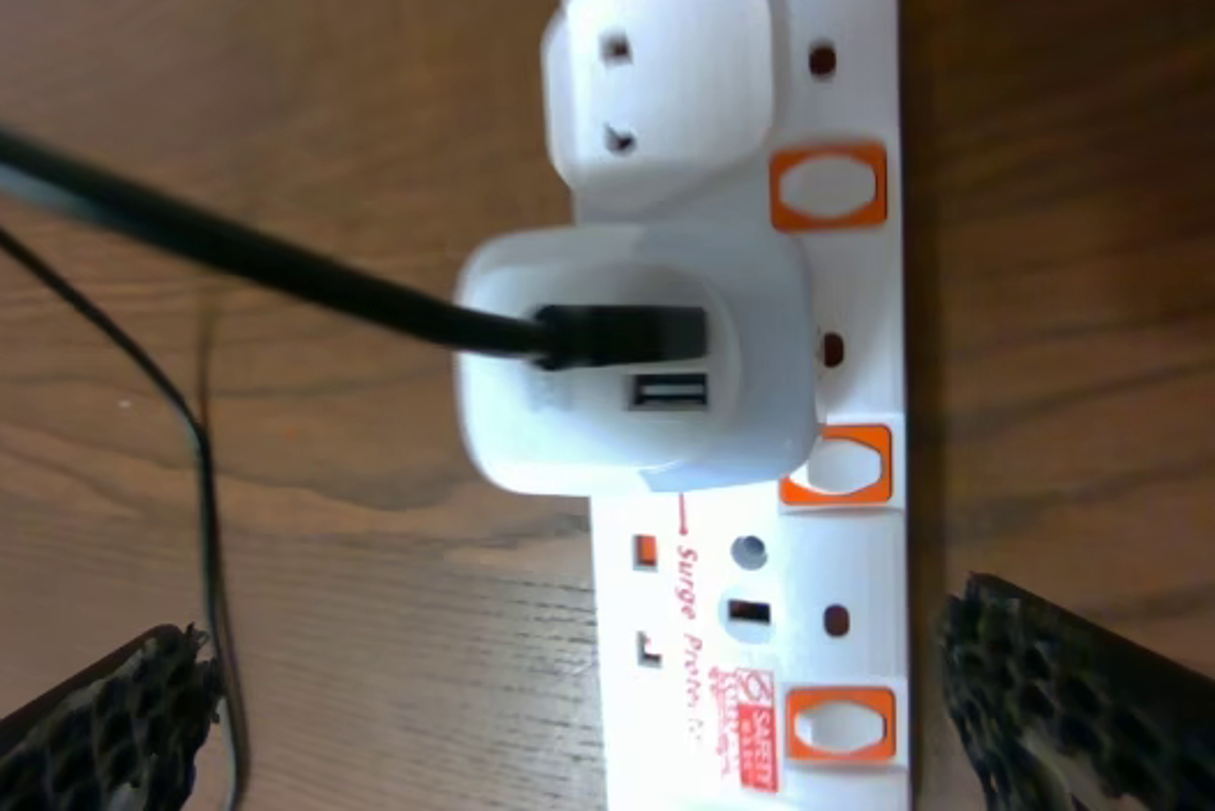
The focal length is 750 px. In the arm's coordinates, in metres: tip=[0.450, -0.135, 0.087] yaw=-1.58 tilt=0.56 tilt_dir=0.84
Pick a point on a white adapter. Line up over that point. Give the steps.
White adapter: at (684, 426)
Going straight down, the gripper lands at: (691, 536)
Gap right in the picture: about 0.008 m
Gap up in the picture: about 0.027 m
Picture right, in the arm's axes = (cos(yaw), sin(yaw)) = (cos(-1.58), sin(-1.58)) = (-0.009, -1.000)
Picture up, in the arm's axes = (-sin(yaw), cos(yaw)) = (1.000, -0.009)
Move = gap right * picture right + gap up * picture up = 0.008 * (-0.009, -1.000) + 0.027 * (1.000, -0.009) = (0.027, -0.008) m
Target = tip + move = (0.450, -0.135) + (0.027, -0.008) = (0.477, -0.143) m
Length of the move = sqrt(0.027^2 + (-0.008)^2) = 0.028 m
Lined up to begin with (within 0.02 m)? 0.028 >= 0.02, so no
